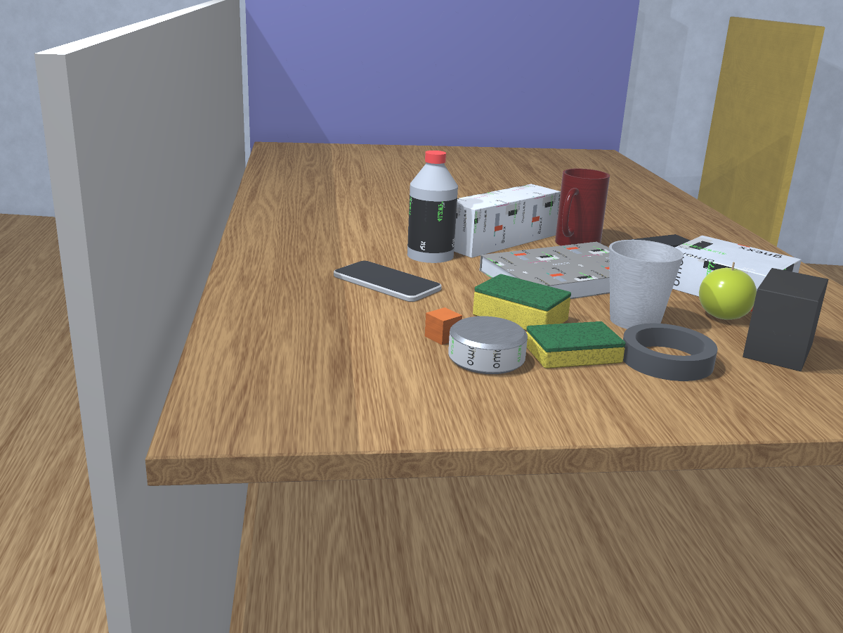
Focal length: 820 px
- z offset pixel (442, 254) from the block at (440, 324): 27.4 cm
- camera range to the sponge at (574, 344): 89.3 cm
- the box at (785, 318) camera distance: 90.7 cm
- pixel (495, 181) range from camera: 170.7 cm
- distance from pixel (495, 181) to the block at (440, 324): 83.7 cm
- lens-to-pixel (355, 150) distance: 193.5 cm
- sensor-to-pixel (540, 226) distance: 132.8 cm
